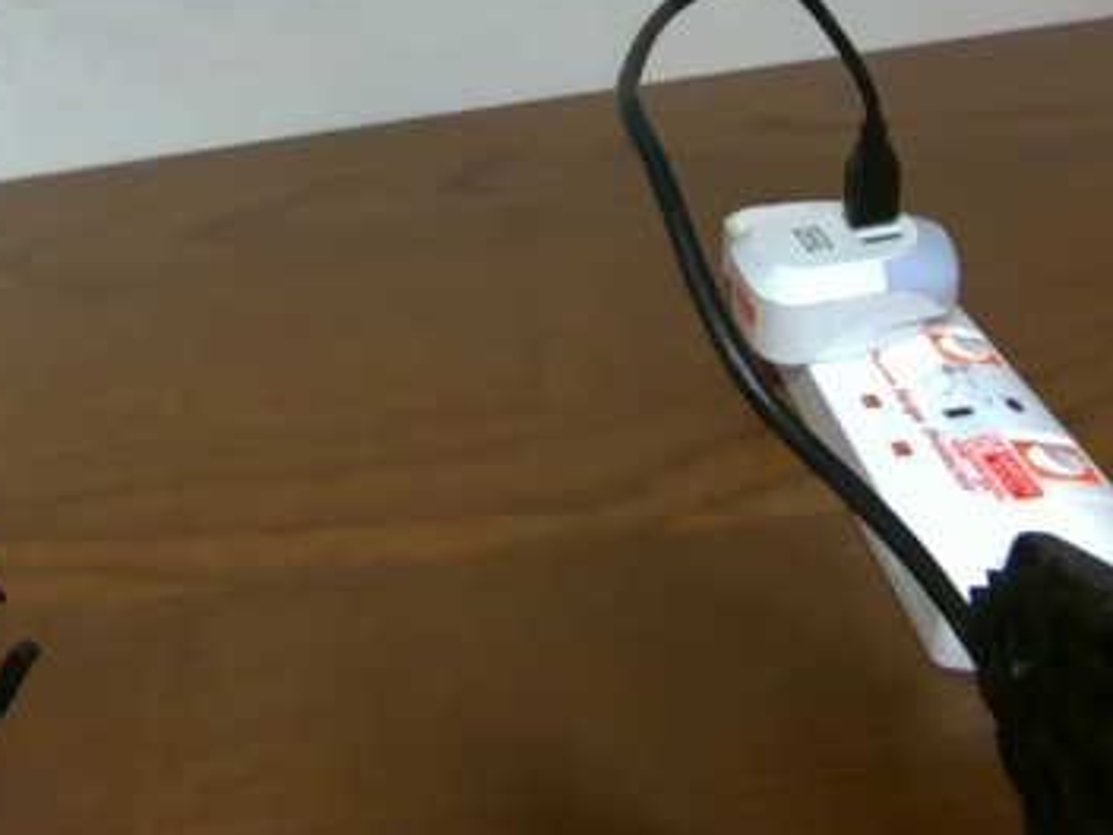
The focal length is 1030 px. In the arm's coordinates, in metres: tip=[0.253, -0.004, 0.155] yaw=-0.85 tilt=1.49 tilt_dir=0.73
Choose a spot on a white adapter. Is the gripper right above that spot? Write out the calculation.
White adapter: at (836, 289)
Going straight down, the gripper lands: below the picture
Offset right in the picture ≈ 0.104 m
Offset up in the picture ≈ 0.216 m
Picture right, in the arm's axes = (cos(yaw), sin(yaw)) = (cos(-0.85), sin(-0.85)) = (0.660, -0.751)
Picture up, in the arm's axes = (-sin(yaw), cos(yaw)) = (0.751, 0.660)
Move = offset right * picture right + offset up * picture up = 0.104 * (0.660, -0.751) + 0.216 * (0.751, 0.660) = (0.231, 0.064) m
Target = tip + move = (0.253, -0.004) + (0.231, 0.064) = (0.484, 0.060) m
Length of the move = sqrt(0.231^2 + 0.064^2) = 0.240 m
Lined up (within 0.02 m)? 0.240 >= 0.02, so no
